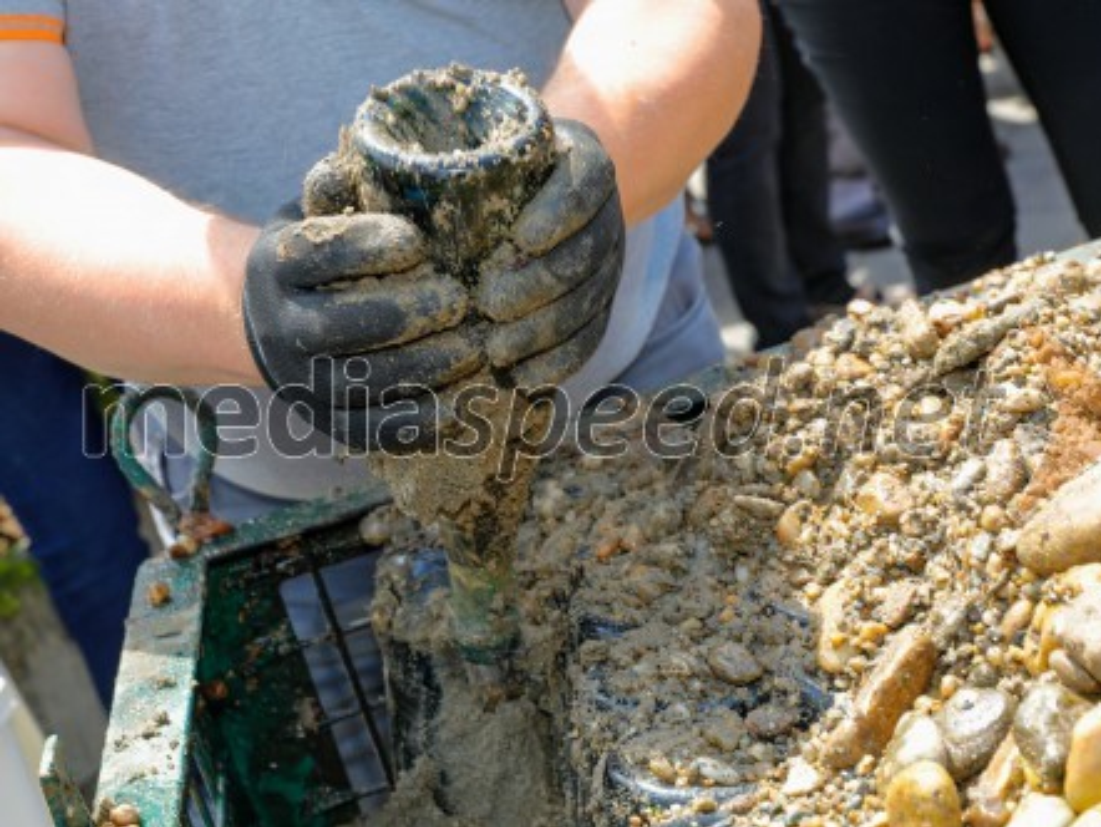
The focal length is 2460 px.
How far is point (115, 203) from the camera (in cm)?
120.1
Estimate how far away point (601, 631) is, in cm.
117.5
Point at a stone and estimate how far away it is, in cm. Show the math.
Location: (883, 698)
Opposite edges: (835, 768), (925, 633)
Apparent size = sqrt((925 - 835)^2 + (768 - 633)^2) = 162 px
Real size ≈ 7.0 cm
Distance = focal length * real size / apparent size = 2460 * 7.0 / 162 = 106.3 cm
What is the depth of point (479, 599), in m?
1.18
